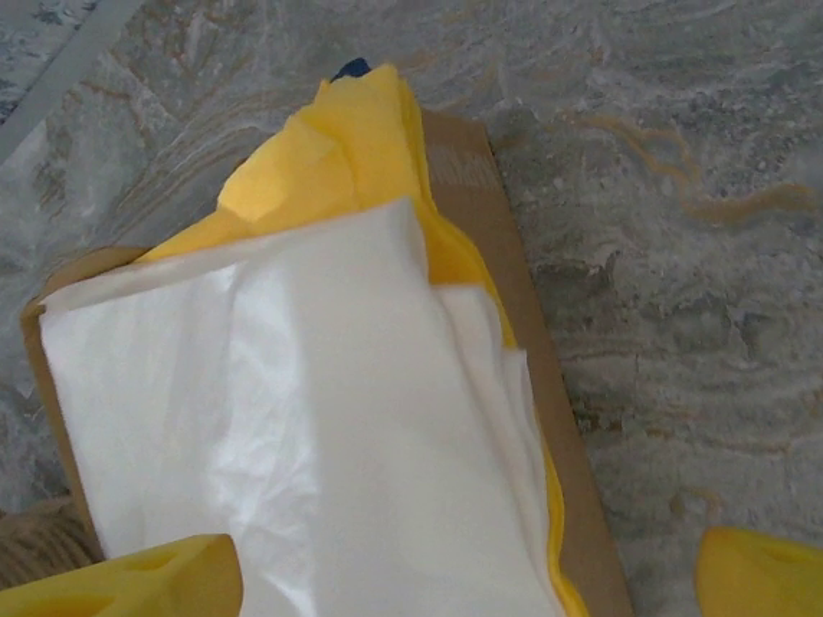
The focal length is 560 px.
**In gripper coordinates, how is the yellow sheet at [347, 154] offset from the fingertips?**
left: 2.5 centimeters, up: 5.8 centimeters, forward: 5.6 centimeters

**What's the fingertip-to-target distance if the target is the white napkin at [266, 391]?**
10.8 centimeters

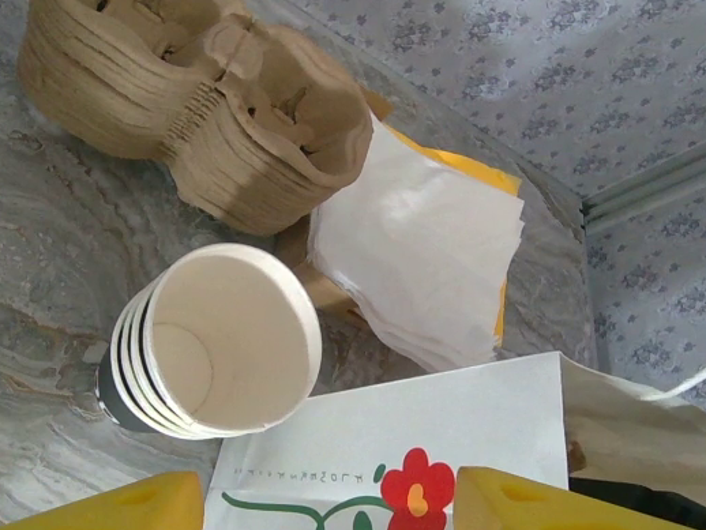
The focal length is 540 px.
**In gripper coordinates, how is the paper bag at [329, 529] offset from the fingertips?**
right: 0.2 centimeters, down: 14.0 centimeters, forward: 11.6 centimeters

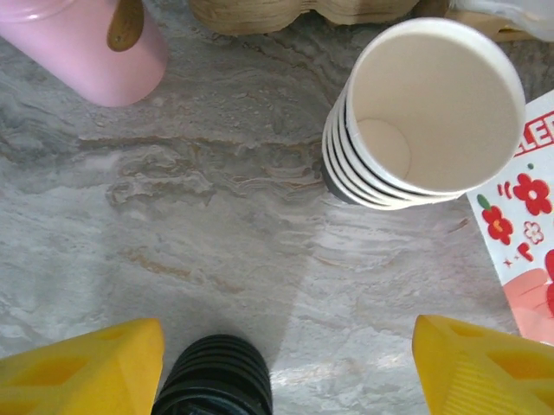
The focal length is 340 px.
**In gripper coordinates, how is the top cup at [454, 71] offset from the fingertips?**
right: 9.5 centimeters, up: 6.0 centimeters, forward: 13.7 centimeters

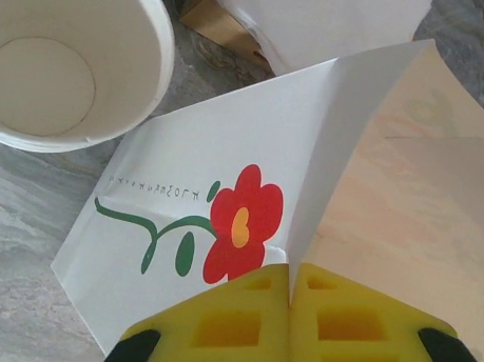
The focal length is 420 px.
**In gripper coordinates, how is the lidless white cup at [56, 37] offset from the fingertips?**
left: 14.0 centimeters, up: 1.6 centimeters, forward: 18.1 centimeters

